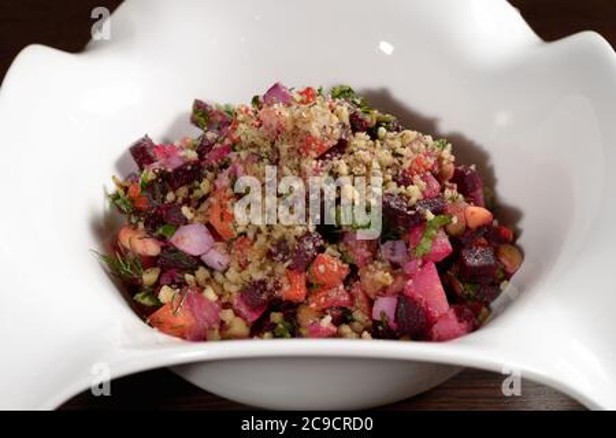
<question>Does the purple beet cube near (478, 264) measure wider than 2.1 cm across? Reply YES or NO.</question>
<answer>NO</answer>
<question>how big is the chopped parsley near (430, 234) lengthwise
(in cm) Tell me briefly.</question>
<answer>Probably 1.5 cm.</answer>
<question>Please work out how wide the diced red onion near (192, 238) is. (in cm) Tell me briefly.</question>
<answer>About 1.0 cm.</answer>
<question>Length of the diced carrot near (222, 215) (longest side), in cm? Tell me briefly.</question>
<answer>1.5 cm end to end.</answer>
